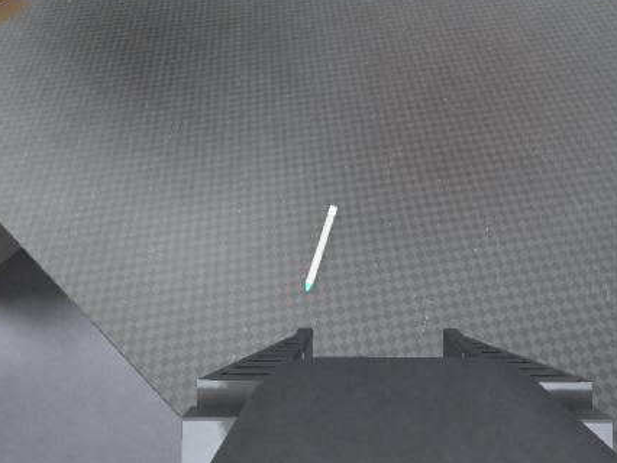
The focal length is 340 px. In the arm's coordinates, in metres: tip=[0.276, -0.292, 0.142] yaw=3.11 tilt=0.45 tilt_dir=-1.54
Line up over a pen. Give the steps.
Pen: pixel (320, 248)
Spot straight below the gripper: (371, 367)
Offset right in the image ≈ -0.060 m
Offset up in the image ≈ 0.133 m
Image right, in the arm's axes = (cos(yaw), sin(yaw)) = (cos(3.11), sin(3.11)) = (-1.000, 0.032)
Image up, in the arm's axes = (-sin(yaw), cos(yaw)) = (-0.032, -1.000)
Move = offset right × image right + offset up × image up = -0.060 × (-1.000, 0.032) + 0.133 × (-0.032, -1.000) = (0.056, -0.135) m
Goal = tip + move = (0.276, -0.292) + (0.056, -0.135) = (0.332, -0.427) m
Distance to move = √(0.056² + (-0.135)²) = 0.146 m
Lined up to begin with (within 0.02 m)? 0.146 ≥ 0.02, so no
